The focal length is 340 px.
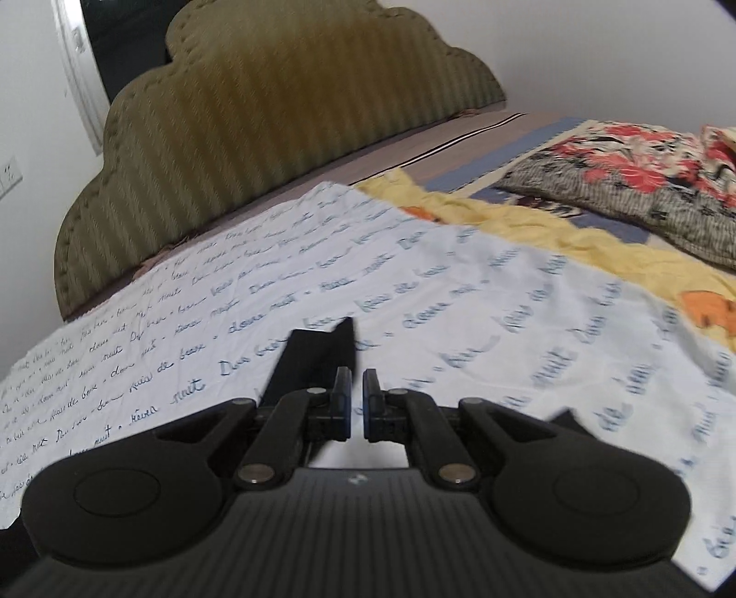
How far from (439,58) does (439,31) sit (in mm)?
156

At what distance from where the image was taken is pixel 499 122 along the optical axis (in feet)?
3.551

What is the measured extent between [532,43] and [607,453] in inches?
71.37

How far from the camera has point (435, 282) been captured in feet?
1.247

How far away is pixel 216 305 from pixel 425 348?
0.327 m

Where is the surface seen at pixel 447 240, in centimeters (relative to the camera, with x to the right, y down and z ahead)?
(11.4, -7.7, 44.8)

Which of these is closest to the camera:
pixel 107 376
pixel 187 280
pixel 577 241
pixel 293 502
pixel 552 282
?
pixel 293 502

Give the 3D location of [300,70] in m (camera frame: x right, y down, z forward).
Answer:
(-0.210, -0.766, 0.956)

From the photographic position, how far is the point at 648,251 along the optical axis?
1.020 ft

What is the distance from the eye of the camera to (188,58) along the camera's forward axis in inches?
29.66

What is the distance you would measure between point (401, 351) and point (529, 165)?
56.3 centimetres

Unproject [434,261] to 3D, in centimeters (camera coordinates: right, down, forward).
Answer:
(8.8, -4.5, 41.8)

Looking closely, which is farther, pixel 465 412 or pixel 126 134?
pixel 126 134

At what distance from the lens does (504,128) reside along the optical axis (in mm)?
1010

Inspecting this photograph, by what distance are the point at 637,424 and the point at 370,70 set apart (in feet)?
4.342

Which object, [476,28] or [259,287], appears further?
[476,28]

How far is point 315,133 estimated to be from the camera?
1079 millimetres

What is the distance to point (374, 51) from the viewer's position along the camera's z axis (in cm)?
105.6

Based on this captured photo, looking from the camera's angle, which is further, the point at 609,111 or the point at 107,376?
the point at 609,111

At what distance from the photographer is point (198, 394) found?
1.080 feet

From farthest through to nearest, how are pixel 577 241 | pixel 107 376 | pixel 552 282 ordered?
pixel 107 376
pixel 577 241
pixel 552 282

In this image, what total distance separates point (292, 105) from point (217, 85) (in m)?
0.266

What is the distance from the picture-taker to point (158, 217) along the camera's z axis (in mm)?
897
